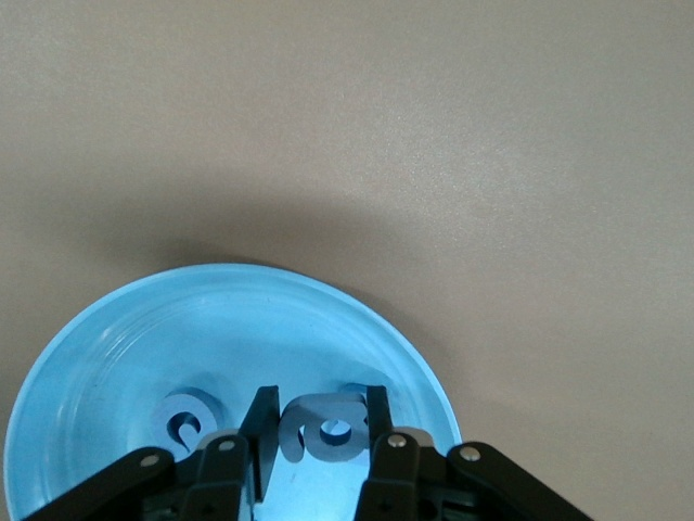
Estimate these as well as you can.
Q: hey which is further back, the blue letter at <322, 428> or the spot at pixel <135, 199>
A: The spot at pixel <135, 199>
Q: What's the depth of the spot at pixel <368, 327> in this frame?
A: 17.9 cm
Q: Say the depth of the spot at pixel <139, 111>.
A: 18.0 cm
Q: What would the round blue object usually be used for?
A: Holding or serving food
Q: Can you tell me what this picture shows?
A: A black two-fingered gripper is at a curly bluish-grey piece over a round blue dish, with another curled piece in the dish, on a plain beige-grey surface.
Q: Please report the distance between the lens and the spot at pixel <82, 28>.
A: 17.6 cm
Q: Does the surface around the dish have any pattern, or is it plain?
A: Plain, with a fine speckled sheen
